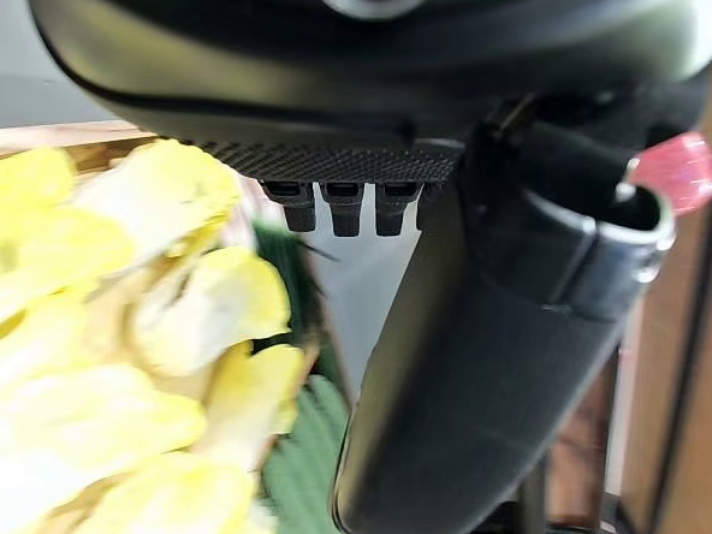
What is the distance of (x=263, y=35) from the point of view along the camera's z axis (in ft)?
0.14

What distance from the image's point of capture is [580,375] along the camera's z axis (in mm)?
48

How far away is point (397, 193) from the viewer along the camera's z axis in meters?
0.14

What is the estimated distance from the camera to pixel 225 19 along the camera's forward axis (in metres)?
0.04

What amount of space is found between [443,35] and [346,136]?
0.86 inches

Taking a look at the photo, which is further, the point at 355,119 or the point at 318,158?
the point at 318,158

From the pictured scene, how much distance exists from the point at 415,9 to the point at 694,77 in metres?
0.04

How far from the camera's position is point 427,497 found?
2.41 inches

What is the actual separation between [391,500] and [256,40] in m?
0.07

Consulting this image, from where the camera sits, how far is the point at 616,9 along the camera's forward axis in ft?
0.12

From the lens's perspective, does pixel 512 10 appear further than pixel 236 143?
No

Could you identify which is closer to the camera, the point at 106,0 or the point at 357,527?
the point at 106,0

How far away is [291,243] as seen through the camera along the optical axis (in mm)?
598

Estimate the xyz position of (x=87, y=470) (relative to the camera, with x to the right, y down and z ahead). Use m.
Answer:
(-0.168, 0.128, 0.233)

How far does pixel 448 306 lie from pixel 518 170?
0.02m

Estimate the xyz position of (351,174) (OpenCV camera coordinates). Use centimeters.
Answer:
(-0.1, -2.2, 8.8)

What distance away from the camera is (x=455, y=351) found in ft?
0.16

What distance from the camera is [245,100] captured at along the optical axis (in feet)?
0.16

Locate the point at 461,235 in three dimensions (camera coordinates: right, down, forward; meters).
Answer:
(0.013, -0.004, 0.046)

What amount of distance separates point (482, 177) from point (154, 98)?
0.145 ft
